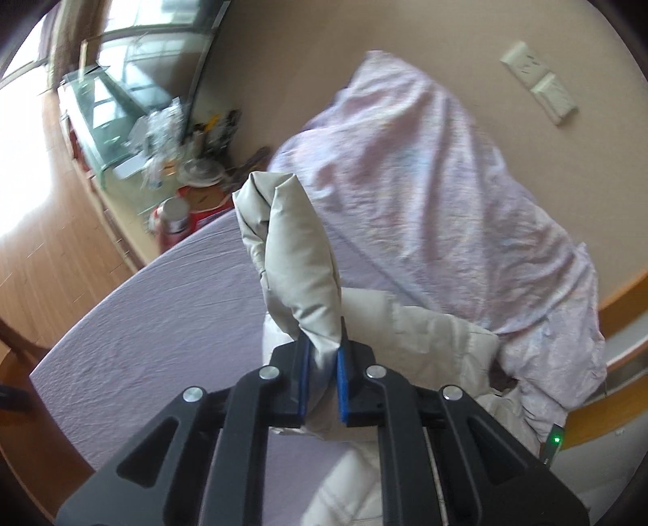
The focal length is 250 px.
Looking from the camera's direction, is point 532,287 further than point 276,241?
Yes

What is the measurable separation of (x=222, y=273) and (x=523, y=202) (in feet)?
1.548

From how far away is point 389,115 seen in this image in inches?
13.09

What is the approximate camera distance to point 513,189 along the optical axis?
0.310 m

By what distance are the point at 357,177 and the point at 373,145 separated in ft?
0.192

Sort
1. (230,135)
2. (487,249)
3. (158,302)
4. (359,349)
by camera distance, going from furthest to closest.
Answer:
1. (230,135)
2. (487,249)
3. (158,302)
4. (359,349)

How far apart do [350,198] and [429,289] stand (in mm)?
211

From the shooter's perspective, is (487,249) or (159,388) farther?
(487,249)

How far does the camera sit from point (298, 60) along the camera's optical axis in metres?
0.462

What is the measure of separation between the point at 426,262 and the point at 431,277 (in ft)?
0.099

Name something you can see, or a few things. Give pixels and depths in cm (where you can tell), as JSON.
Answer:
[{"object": "cluttered glass tabletop", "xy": [105, 117]}, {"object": "beige wall", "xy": [292, 53], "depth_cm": 45.1}, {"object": "wall switches", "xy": [538, 81]}, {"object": "lilac bed sheet", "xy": [162, 344], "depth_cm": 19.4}, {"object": "red flask", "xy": [170, 219], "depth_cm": 47.8}]

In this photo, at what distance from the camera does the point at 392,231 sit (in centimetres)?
39.5

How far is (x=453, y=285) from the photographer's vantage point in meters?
0.396

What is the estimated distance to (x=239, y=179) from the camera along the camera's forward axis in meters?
0.707

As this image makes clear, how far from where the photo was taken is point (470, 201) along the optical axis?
0.330 metres

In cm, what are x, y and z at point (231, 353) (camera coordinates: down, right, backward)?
(9.0, -9.1, -22.7)

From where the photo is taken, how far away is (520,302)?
37.5cm

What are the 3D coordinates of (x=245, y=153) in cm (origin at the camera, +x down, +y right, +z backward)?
(-34.6, -24.2, -69.9)
